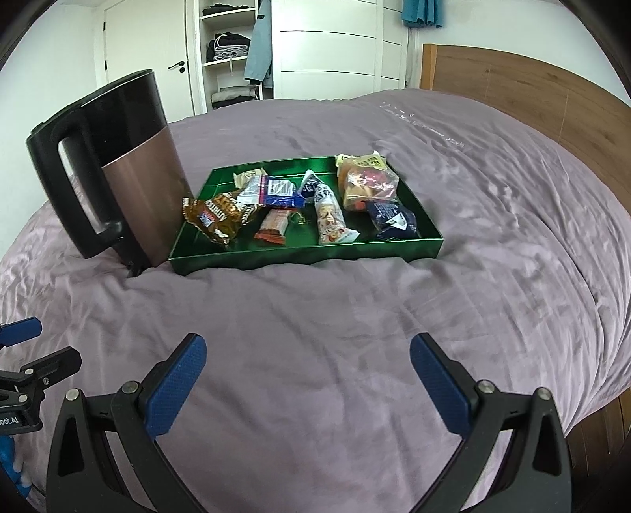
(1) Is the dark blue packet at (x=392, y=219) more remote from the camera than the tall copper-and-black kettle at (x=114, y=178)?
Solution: Yes.
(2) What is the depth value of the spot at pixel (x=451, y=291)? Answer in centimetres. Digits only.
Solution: 20.6
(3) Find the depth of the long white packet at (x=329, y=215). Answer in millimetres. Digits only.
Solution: 262
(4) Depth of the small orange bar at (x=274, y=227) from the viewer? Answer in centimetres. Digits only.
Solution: 28.1
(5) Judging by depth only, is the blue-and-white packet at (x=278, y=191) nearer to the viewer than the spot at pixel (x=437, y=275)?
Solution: No.
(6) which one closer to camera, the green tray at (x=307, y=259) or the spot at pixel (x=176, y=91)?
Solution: green tray at (x=307, y=259)
